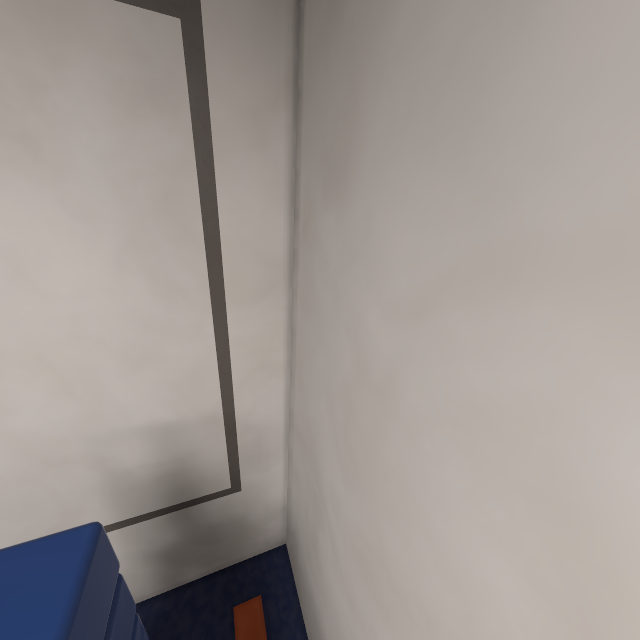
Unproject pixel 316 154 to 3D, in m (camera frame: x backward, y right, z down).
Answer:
(-0.705, -0.009, -0.437)

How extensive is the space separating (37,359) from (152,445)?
0.51 m

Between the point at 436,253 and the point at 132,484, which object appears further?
the point at 132,484

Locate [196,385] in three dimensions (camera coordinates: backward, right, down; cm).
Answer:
(-106.2, -49.2, 26.1)

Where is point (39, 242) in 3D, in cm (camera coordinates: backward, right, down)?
(-72.1, -75.8, -20.9)

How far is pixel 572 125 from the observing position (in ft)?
0.71

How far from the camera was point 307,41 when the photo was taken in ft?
2.27

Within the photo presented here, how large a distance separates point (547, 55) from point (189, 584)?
94.44 inches

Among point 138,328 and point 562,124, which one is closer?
point 562,124

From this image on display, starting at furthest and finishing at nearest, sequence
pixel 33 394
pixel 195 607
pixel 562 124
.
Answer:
pixel 195 607
pixel 33 394
pixel 562 124

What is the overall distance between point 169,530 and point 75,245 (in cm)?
138.8

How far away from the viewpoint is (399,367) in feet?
1.51

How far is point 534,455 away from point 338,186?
0.58 m

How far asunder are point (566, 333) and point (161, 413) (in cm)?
123.2

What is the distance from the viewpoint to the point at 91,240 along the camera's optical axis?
2.491 feet

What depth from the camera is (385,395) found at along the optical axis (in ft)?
1.67

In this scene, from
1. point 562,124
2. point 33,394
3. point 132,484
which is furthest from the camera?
point 132,484

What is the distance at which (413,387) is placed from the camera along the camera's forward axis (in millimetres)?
430

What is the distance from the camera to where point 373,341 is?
0.53 m

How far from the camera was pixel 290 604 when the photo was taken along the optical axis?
1.50 meters

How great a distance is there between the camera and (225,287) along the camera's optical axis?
0.95 meters

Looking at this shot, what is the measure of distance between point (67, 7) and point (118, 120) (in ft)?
0.66

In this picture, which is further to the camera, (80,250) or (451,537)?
(80,250)
